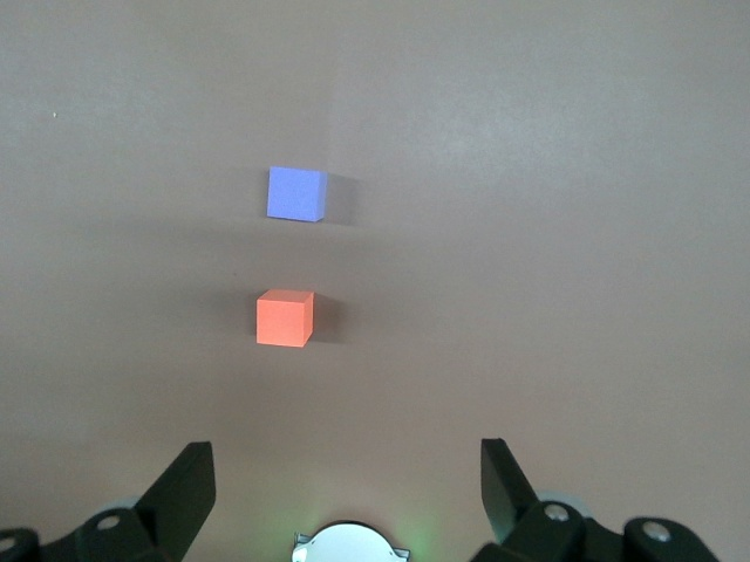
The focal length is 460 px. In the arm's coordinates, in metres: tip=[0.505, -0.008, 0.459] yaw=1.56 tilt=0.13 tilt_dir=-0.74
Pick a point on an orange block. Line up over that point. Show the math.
Orange block: pixel (285, 310)
Where the gripper would land: (397, 253)
Error right in the image ~ -0.141 m
Error up in the image ~ -0.066 m
Image right, in the arm's axes = (cos(yaw), sin(yaw)) = (cos(1.56), sin(1.56)) = (0.011, 1.000)
Image up, in the arm's axes = (-sin(yaw), cos(yaw)) = (-1.000, 0.011)
Move = error right * image right + error up * image up = -0.141 * (0.011, 1.000) + (-0.066) * (-1.000, 0.011) = (0.064, -0.142) m
Target = tip + move = (0.505, -0.008) + (0.064, -0.142) = (0.569, -0.150) m
Length of the move = sqrt(0.064**2 + (-0.142)**2) = 0.156 m
Lined up to begin with (within 0.02 m)? 0.156 >= 0.02, so no
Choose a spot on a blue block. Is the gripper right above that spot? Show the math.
Blue block: pixel (295, 190)
Where the gripper would land: (397, 253)
Error right in the image ~ -0.119 m
Error up in the image ~ 0.087 m
Image right, in the arm's axes = (cos(yaw), sin(yaw)) = (cos(1.56), sin(1.56)) = (0.011, 1.000)
Image up, in the arm's axes = (-sin(yaw), cos(yaw)) = (-1.000, 0.011)
Move = error right * image right + error up * image up = -0.119 * (0.011, 1.000) + 0.087 * (-1.000, 0.011) = (-0.088, -0.118) m
Target = tip + move = (0.505, -0.008) + (-0.088, -0.118) = (0.417, -0.126) m
Length of the move = sqrt((-0.088)**2 + (-0.118)**2) = 0.147 m
Lined up (within 0.02 m)? 0.147 >= 0.02, so no
